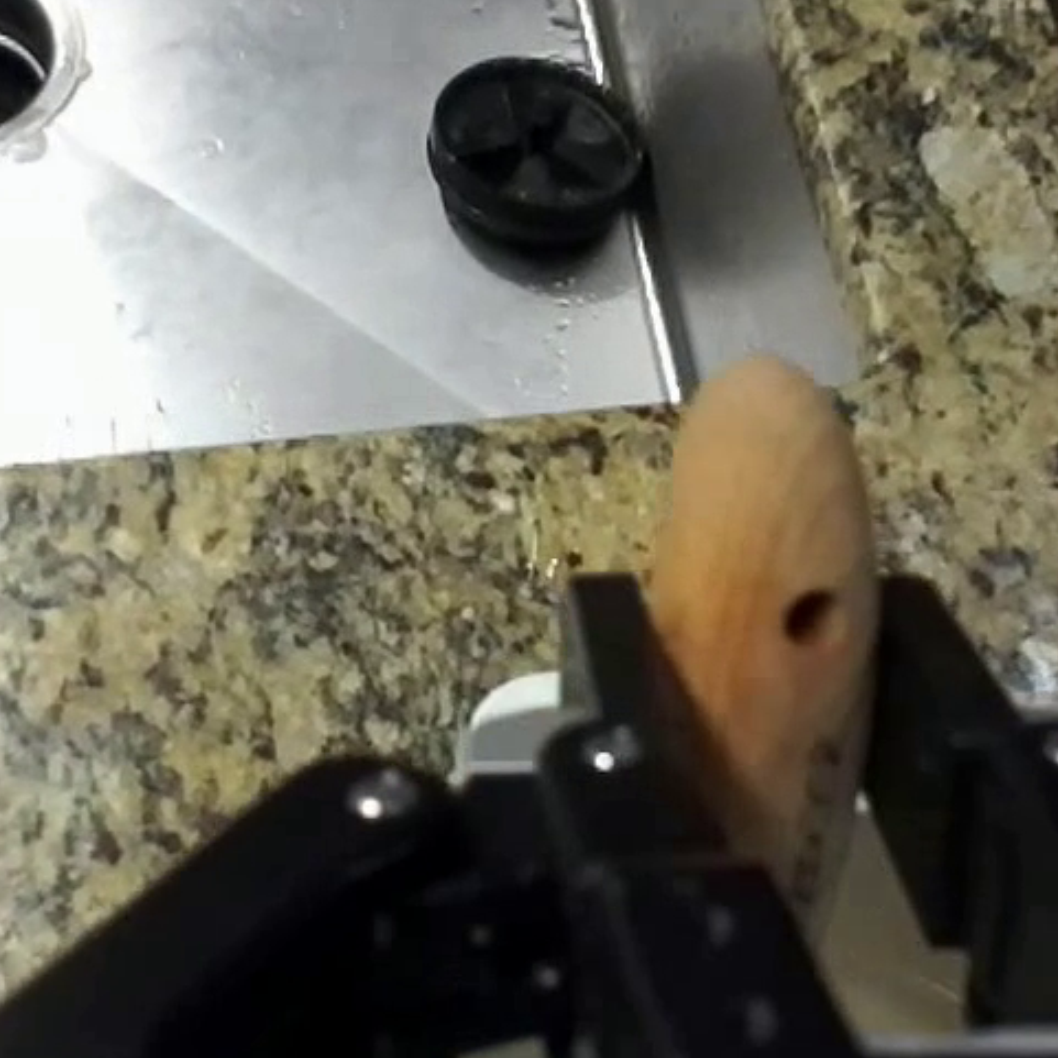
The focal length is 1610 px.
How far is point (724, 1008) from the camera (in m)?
0.092
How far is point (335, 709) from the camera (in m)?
0.397
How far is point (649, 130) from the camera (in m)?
0.641
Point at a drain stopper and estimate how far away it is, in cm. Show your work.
Pixel: (542, 150)
Endpoints: (429, 134), (644, 182)
Size in the image = sqrt((644 - 429)**2 + (182 - 134)**2) = 220 px
True size ~ 8.6 cm
Depth = focal length * true size / size in the image = 1610 * 8.6 / 220 = 62.9 cm
